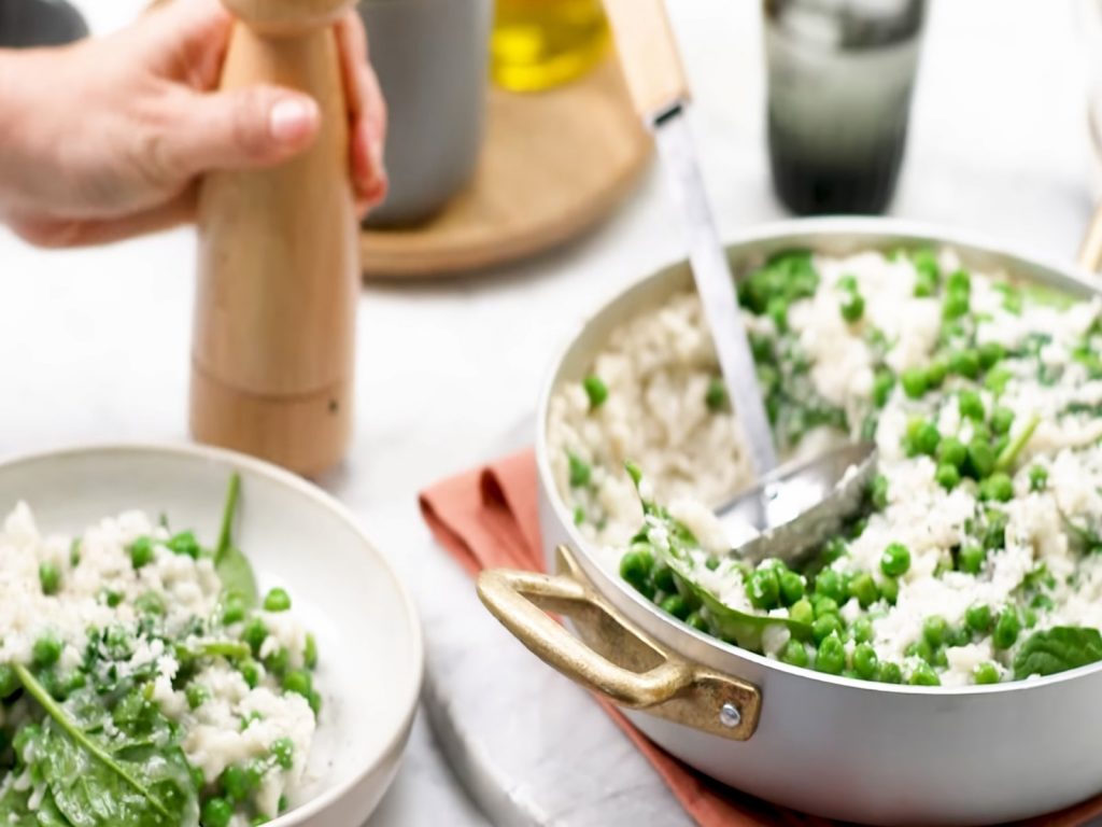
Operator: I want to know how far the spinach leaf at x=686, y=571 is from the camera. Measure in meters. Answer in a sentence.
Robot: The spinach leaf at x=686, y=571 is at a depth of 0.897 meters.
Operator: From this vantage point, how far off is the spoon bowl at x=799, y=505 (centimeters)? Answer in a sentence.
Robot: The spoon bowl at x=799, y=505 is at a depth of 98.5 centimeters.
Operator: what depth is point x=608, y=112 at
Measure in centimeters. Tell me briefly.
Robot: Point x=608, y=112 is at a depth of 125.8 centimeters.
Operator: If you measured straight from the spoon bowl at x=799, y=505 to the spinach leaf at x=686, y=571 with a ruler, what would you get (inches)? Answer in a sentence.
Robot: The straight-line distance between the spoon bowl at x=799, y=505 and the spinach leaf at x=686, y=571 is 4.0 inches.
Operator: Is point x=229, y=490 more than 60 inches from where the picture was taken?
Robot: no
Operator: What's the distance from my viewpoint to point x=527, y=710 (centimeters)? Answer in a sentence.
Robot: From the viewpoint of this photo, point x=527, y=710 is 96.4 centimeters away.
